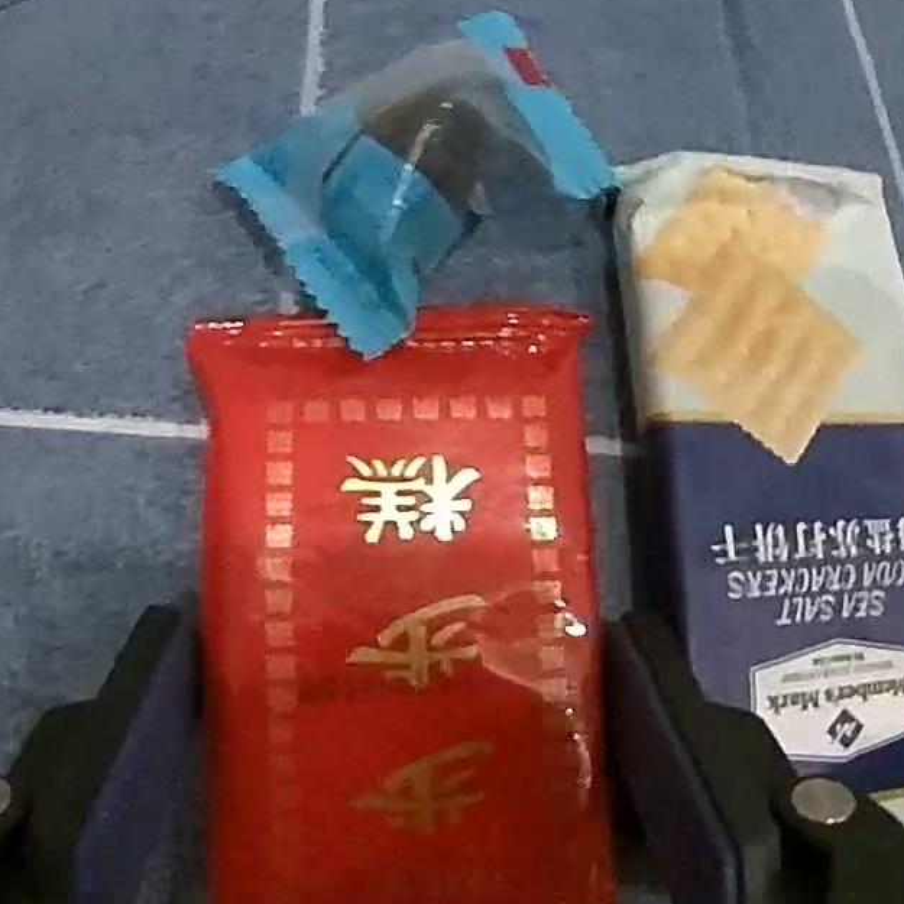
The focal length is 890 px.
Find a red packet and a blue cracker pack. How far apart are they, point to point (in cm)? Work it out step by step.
Red packet: at (402, 625), depth ≈ 11.3 cm
Blue cracker pack: at (362, 194), depth ≈ 12.8 cm
Offset across the image ≈ 6.0 cm
Depth offset = 12.8 − 11.3 = 1.5 cm
Distance = √(offset across the image² + depth offset²) = √(6.0² + 1.5²) = 6.2 cm
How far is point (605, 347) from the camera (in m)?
0.143
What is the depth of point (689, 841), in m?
0.077
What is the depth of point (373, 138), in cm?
12.8
